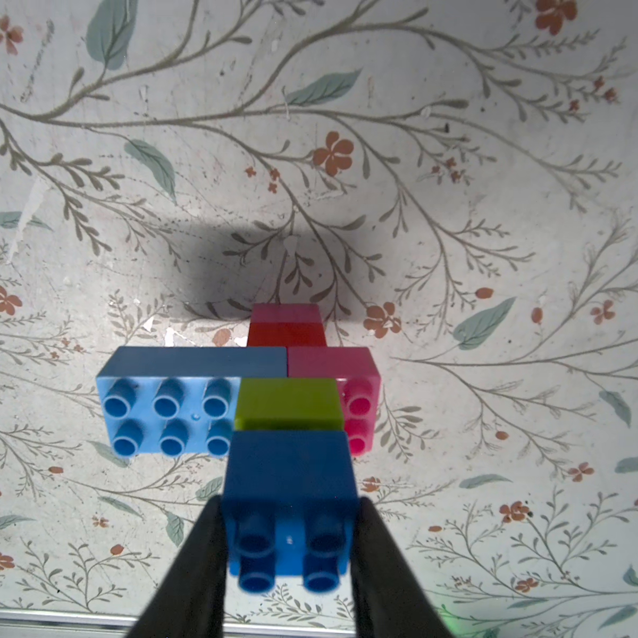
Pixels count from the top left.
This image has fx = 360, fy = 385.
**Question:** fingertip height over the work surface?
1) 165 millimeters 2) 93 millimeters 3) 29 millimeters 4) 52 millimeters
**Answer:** 2

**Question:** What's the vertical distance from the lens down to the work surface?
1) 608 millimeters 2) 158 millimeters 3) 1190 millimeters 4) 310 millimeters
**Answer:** 2

